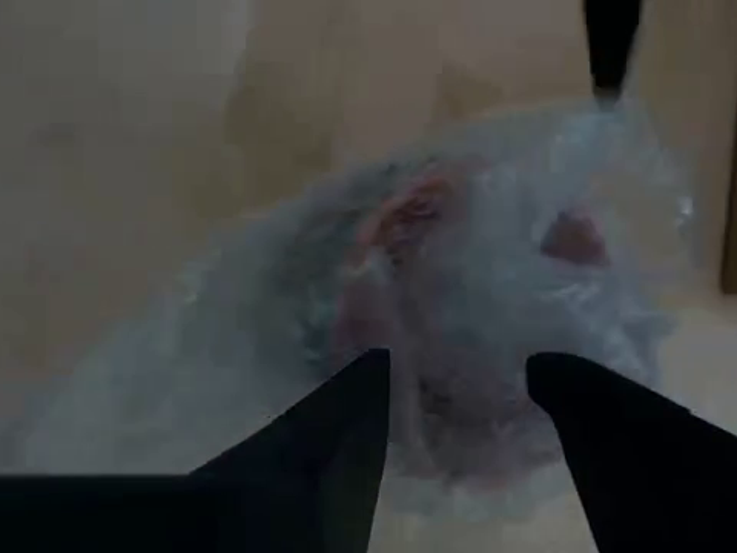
<question>Which one's nearer, the surface at (83, 456) or the surface at (544, 519)?</question>
<answer>The surface at (83, 456).</answer>
